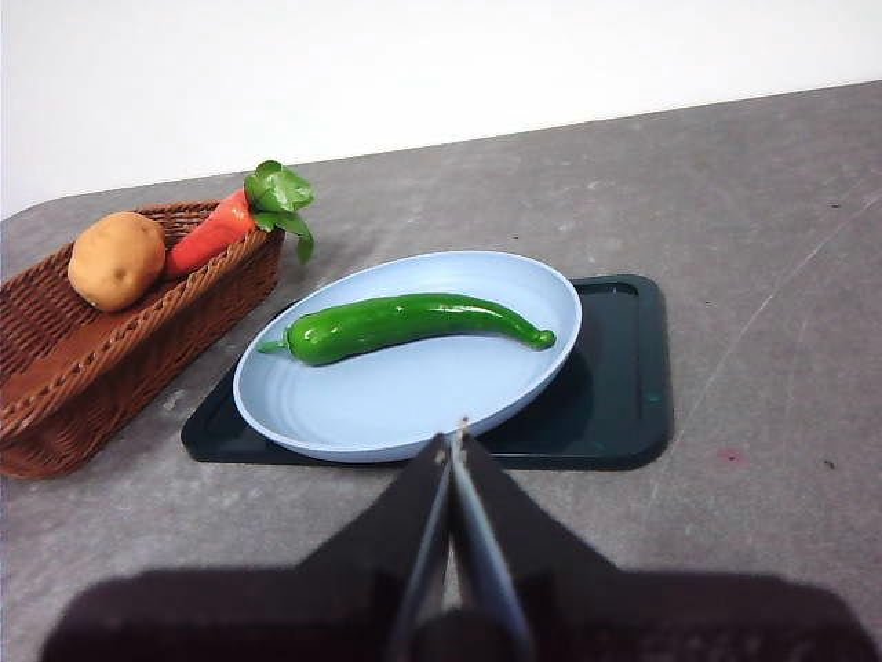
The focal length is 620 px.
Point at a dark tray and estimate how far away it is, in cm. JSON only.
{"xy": [601, 417], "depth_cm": 30.0}
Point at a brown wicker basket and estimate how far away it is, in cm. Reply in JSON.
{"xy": [80, 368], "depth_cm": 33.4}
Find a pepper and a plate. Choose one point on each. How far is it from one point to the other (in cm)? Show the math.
Pepper: at (332, 334), depth ≈ 37.2 cm
Plate: at (368, 407), depth ≈ 34.4 cm
Offset in the image plane ≈ 4.8 cm
Depth offset = 37.2 − 34.4 = 2.8 cm
Straight-line distance = √(offset in the image plane² + depth offset²) = √(4.8² + 2.8²) = 5.6 cm
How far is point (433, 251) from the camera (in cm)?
51.2
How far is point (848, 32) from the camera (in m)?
0.591
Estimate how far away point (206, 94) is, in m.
0.800
